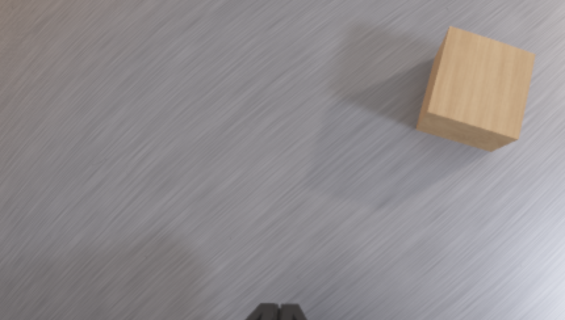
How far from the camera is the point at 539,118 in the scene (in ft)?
0.511

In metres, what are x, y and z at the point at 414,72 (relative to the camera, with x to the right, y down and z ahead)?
(0.052, -0.036, 0.167)

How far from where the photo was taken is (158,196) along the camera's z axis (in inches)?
7.12

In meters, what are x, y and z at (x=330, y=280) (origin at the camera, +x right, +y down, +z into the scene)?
(0.018, 0.047, 0.164)

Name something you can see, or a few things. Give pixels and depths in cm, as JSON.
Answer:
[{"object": "block", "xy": [476, 91], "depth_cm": 13.1}]

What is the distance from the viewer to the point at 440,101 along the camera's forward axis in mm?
133

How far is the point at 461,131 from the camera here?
0.143 meters

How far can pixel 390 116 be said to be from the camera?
167 mm

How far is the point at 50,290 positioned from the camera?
0.187 meters

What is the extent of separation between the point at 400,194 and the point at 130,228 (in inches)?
4.51

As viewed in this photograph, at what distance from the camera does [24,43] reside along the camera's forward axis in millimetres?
206

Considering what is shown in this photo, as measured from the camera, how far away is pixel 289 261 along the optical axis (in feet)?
0.551
